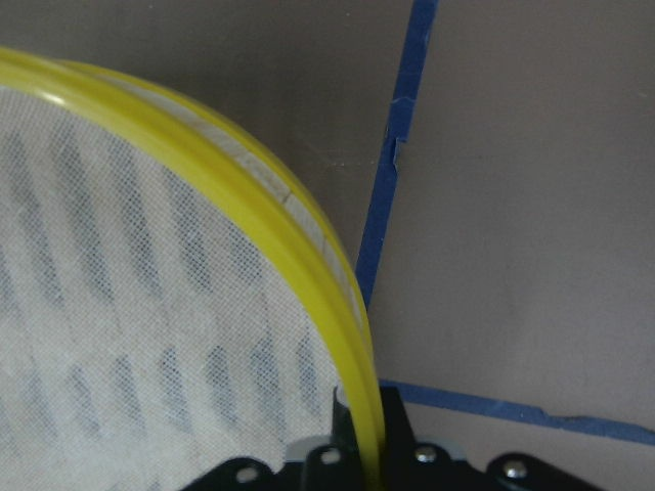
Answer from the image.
> Depth estimate for the spot at 384,166, please. I need it in millimetres.
Estimated at 213mm.
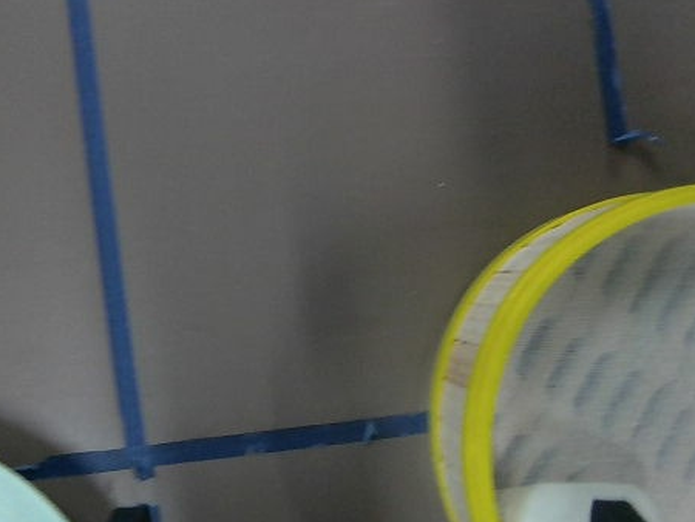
> Depth estimate for the spot at 355,159, please. I need it in millimetres.
Estimated at 340mm.
